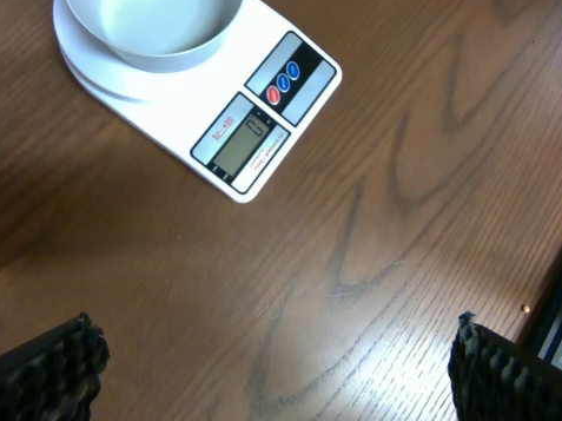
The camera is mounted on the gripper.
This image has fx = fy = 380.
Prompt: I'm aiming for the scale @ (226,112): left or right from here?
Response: left

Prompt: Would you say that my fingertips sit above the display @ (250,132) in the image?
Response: no

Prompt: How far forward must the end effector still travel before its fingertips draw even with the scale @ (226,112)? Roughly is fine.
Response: 0.24 meters

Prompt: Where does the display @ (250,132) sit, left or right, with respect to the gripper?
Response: left

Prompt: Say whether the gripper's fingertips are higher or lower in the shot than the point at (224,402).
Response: higher

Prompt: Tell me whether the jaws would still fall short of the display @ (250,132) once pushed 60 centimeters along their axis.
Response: no

